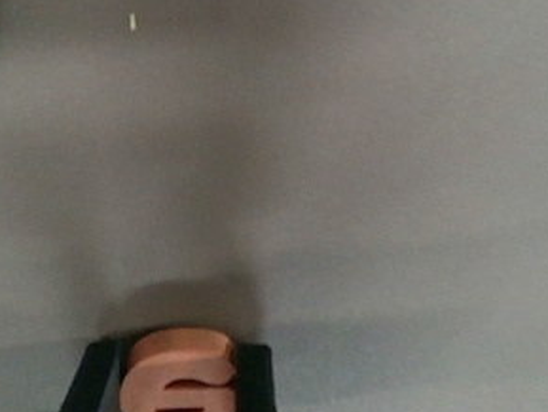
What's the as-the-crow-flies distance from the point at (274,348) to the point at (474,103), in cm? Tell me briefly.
From the point at (274,348) to the point at (474,103) it is 6.8 cm.

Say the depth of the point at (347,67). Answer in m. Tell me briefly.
In this image, the depth of the point at (347,67) is roughly 0.136 m.

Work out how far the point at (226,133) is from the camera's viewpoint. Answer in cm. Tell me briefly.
Relative to the camera, the point at (226,133) sits at a depth of 14.0 cm.

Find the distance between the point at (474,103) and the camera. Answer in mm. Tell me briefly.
The estimated depth of the point at (474,103) from the camera is 142 mm.

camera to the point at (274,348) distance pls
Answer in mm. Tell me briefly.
The point at (274,348) has a depth from the camera of 165 mm.

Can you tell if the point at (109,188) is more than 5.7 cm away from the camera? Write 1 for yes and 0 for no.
1

